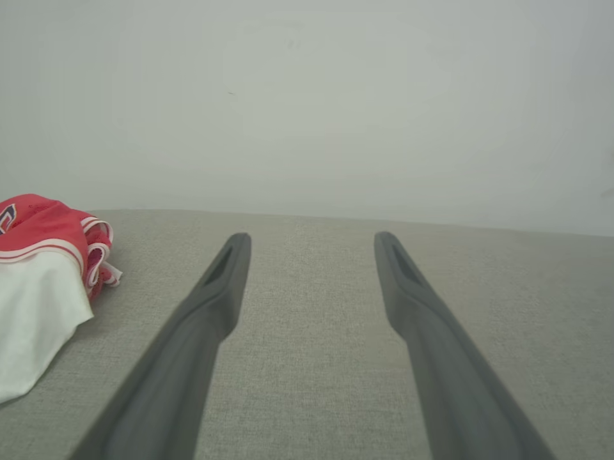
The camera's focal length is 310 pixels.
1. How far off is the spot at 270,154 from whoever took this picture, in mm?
Approximately 643 mm.
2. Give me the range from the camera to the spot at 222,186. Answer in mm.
Approximately 678 mm.
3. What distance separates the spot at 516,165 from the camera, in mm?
Approximately 644 mm.
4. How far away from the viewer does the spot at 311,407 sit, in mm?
Approximately 219 mm.
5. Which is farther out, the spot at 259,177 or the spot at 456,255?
The spot at 259,177.
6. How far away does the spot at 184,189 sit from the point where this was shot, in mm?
Approximately 682 mm.
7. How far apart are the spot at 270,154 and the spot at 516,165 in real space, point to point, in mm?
Approximately 526 mm.
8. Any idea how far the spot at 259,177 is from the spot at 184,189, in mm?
Approximately 163 mm.
